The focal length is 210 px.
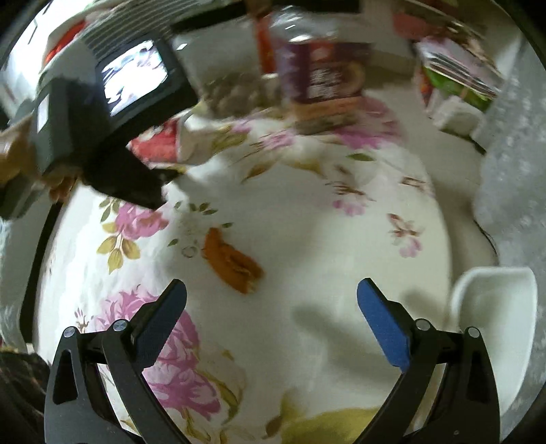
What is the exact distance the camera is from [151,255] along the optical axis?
0.193 meters

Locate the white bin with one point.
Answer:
[495,307]

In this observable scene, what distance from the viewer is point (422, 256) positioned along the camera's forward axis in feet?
0.523

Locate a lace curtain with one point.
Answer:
(512,154)

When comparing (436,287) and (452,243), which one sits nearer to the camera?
(436,287)

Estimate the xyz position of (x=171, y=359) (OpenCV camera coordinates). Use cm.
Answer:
(-9.5, 12.7, 14.9)

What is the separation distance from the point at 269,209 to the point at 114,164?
13.8 centimetres

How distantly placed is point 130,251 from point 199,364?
5.68 inches

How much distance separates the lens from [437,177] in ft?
1.541

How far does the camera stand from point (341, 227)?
18.0cm

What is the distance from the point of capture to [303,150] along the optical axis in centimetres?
21.7

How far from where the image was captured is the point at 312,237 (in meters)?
0.180

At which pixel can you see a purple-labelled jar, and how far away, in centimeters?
(324, 75), 16.0 centimeters

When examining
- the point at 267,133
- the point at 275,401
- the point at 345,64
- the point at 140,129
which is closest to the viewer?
the point at 140,129

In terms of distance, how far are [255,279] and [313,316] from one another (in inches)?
2.21

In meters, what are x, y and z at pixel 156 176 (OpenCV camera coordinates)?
(-0.106, -0.042, 0.166)

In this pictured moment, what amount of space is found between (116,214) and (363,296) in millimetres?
287

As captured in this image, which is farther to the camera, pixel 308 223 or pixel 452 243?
pixel 452 243

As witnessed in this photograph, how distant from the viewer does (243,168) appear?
0.708ft

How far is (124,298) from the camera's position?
17.7 cm

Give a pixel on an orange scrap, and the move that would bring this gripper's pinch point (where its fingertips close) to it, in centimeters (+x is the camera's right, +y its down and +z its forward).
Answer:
[232, 261], offset (-3.3, -0.6, 3.2)
